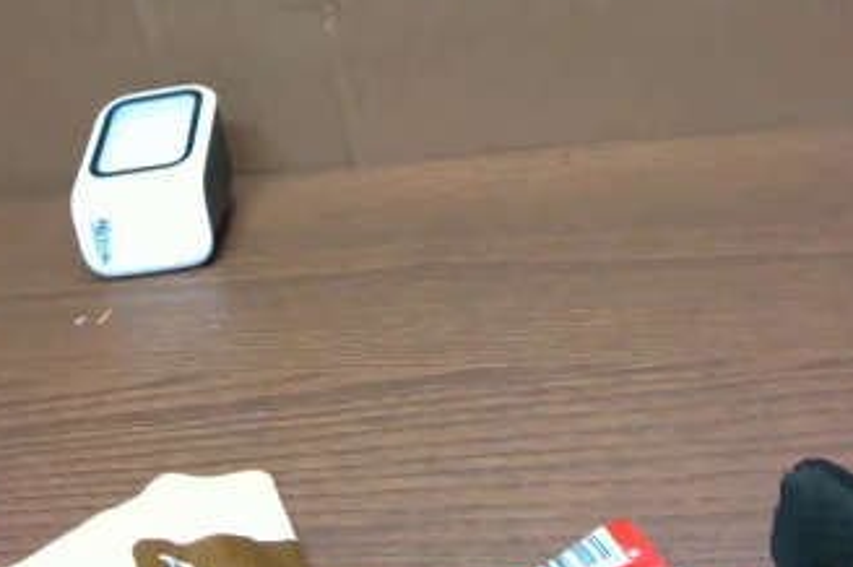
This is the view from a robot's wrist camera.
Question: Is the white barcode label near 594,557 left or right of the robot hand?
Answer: right

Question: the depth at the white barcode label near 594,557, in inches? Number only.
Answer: 11.4

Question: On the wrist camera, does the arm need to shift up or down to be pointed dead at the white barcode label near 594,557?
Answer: down

